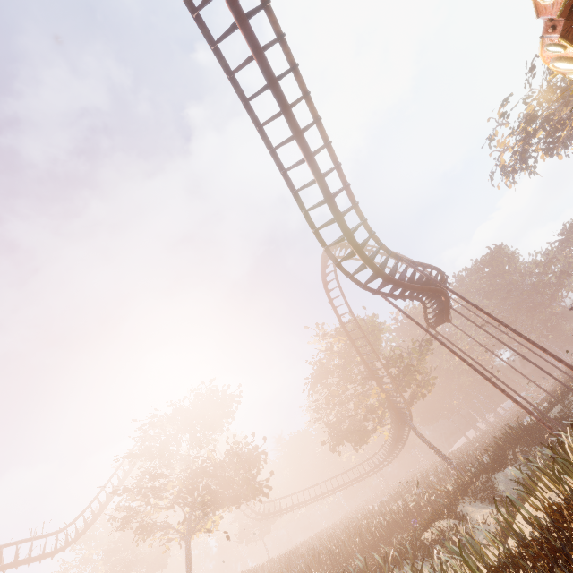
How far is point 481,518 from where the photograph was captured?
13.4m

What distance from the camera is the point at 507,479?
14.9 metres

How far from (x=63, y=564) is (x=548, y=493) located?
2817 inches

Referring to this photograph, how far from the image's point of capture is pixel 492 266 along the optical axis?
6744 cm

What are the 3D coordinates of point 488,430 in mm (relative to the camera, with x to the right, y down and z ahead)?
(39066, 27805, 55438)

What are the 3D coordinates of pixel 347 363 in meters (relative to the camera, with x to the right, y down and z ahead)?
(6.78, 8.56, 31.66)

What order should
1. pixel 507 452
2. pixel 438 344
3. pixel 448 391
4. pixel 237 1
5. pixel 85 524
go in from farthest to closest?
pixel 438 344, pixel 448 391, pixel 85 524, pixel 507 452, pixel 237 1

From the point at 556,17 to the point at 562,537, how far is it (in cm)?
767

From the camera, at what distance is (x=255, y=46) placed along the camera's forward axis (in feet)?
29.3

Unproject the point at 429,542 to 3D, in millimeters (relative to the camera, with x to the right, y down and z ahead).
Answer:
(6561, 11745, 13164)

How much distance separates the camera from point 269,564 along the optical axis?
34125mm

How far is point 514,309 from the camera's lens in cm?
6194

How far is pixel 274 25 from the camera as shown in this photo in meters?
9.51

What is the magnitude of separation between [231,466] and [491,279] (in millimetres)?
72461

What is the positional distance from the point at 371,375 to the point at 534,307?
174 ft

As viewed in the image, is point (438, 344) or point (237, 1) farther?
point (438, 344)

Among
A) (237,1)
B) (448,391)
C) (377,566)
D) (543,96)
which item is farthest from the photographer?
(448,391)

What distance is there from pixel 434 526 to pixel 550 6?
62.0 feet

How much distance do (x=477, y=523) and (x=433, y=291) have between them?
11.0 metres

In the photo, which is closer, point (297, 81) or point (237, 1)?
point (237, 1)

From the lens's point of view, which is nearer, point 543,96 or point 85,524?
point 85,524

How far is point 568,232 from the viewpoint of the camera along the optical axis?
66.5 m

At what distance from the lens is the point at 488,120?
1431 inches
